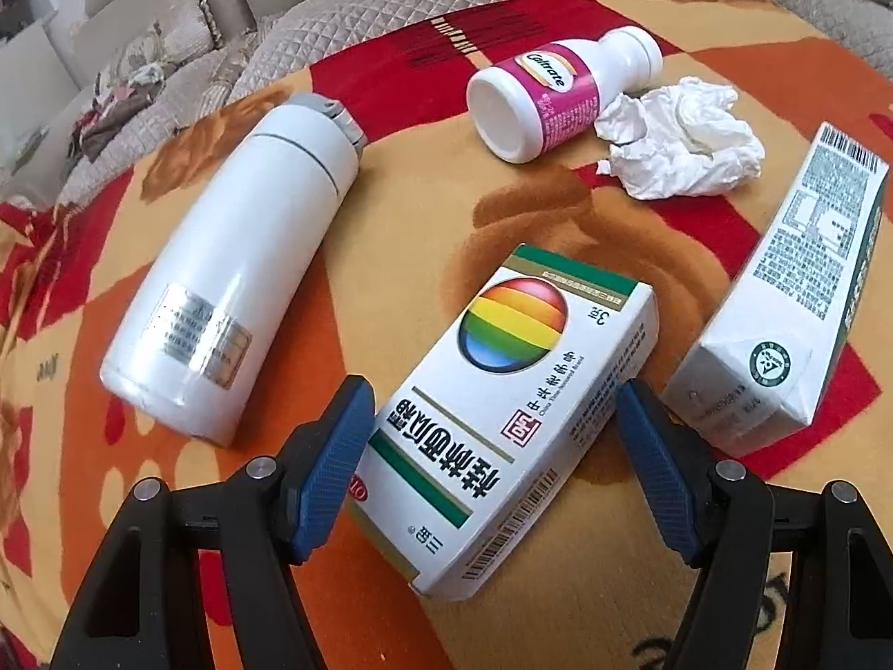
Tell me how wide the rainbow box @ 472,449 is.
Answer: 0.054 m.
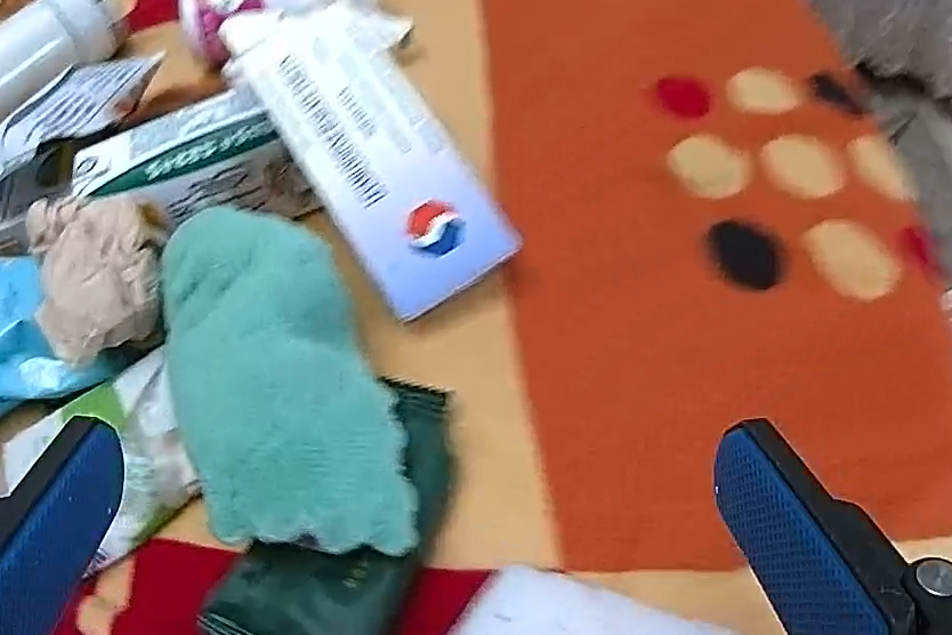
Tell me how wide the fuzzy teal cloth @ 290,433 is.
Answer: 0.054 m.
